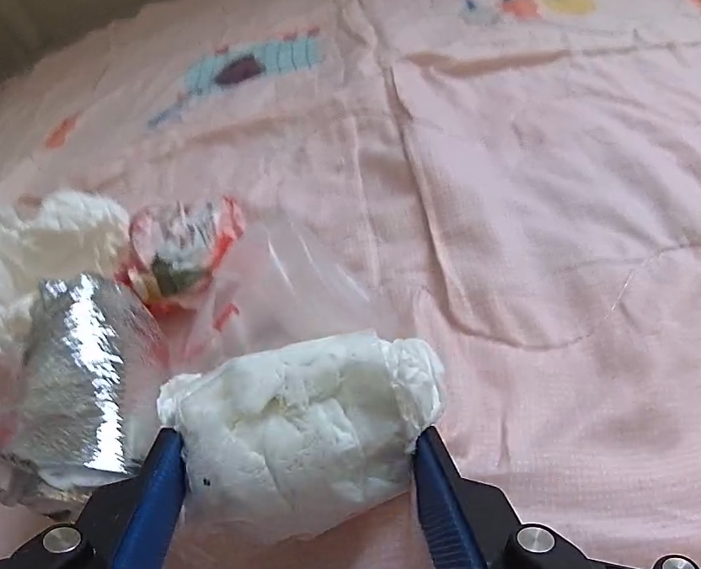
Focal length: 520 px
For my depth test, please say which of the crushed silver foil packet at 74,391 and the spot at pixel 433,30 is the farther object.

The spot at pixel 433,30.

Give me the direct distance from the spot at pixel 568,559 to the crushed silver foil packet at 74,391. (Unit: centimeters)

12.2 centimeters.

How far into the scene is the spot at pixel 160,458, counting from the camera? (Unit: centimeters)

9.8 centimeters.

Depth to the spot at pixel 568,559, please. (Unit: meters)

0.070 meters.

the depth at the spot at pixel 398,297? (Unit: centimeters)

18.7 centimeters.

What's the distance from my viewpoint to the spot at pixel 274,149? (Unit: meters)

0.283 meters.

